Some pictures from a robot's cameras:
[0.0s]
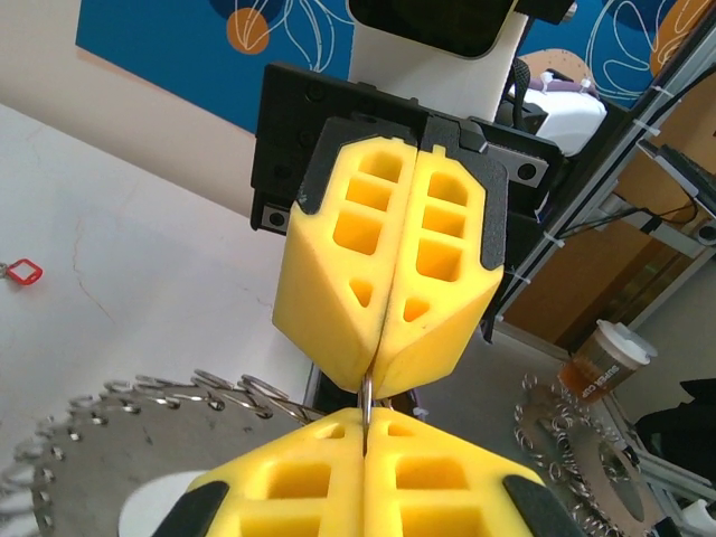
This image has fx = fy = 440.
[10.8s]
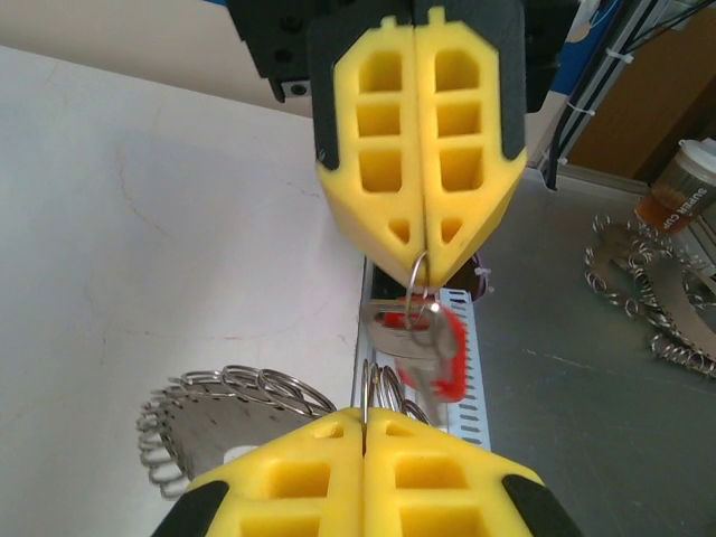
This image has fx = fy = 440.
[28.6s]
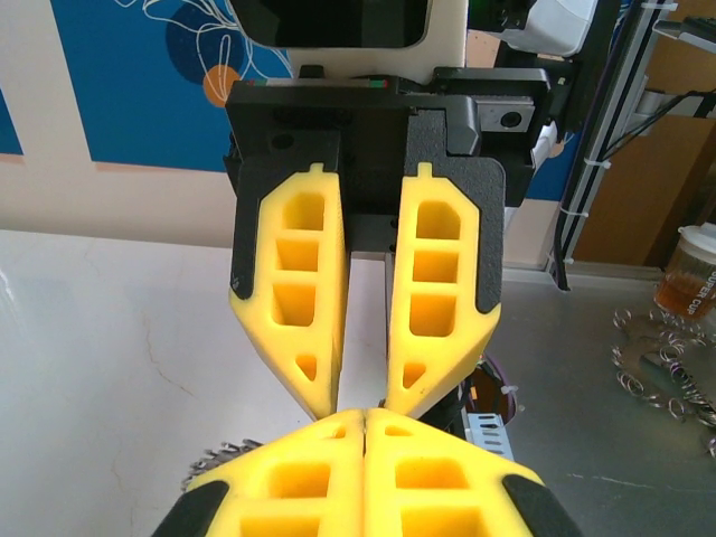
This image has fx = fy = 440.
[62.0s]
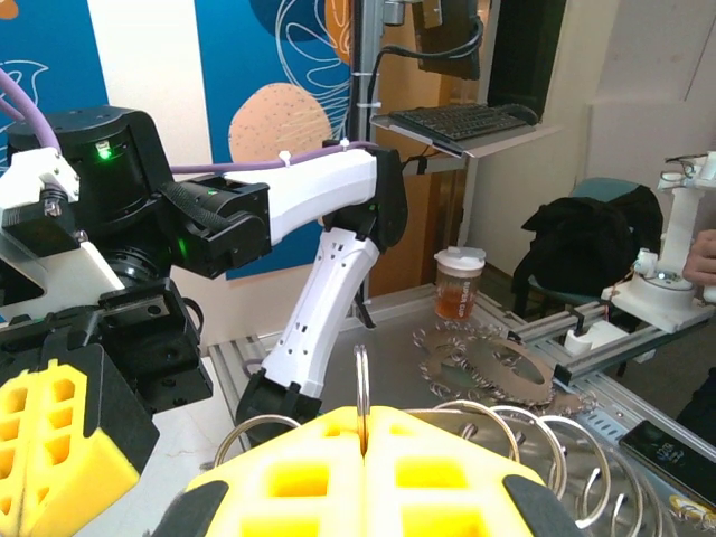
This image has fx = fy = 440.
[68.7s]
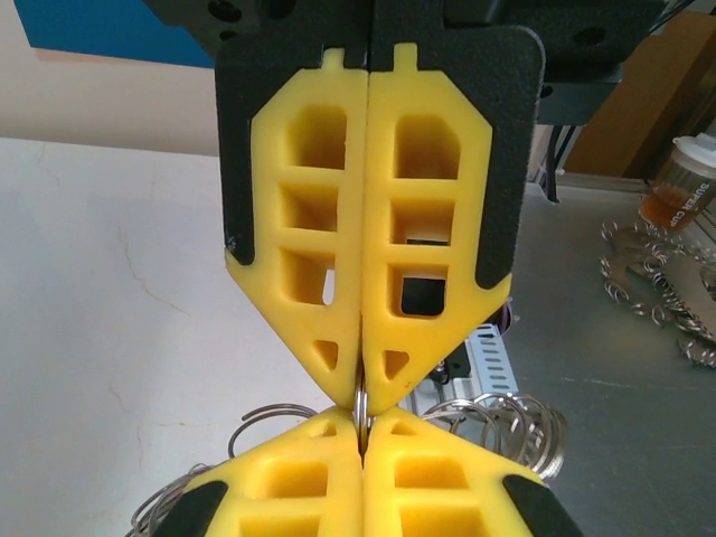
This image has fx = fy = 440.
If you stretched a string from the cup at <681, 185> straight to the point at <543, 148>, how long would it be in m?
0.207 metres.
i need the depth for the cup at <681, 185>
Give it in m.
0.653 metres.
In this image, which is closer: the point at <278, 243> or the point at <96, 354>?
The point at <278, 243>.
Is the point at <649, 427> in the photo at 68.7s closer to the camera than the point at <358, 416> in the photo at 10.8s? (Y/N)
N.
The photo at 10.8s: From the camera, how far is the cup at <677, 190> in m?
0.654 metres.
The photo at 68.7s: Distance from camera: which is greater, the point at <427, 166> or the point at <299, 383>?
The point at <299, 383>.
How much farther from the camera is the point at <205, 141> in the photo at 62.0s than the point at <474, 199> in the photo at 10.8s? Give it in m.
0.544 metres.
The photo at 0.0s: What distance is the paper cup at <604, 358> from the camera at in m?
0.714 metres.
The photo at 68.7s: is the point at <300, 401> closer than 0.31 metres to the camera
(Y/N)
N.
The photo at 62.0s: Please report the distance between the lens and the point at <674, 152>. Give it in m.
1.868 metres.
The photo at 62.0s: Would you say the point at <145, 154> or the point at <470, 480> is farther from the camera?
The point at <145, 154>.
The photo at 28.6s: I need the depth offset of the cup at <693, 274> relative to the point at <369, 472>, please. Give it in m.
0.583 metres.
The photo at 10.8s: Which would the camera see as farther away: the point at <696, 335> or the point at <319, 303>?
The point at <696, 335>.
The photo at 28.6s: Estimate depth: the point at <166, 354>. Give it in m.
0.542 metres.
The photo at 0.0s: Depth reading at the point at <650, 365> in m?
2.292 metres.
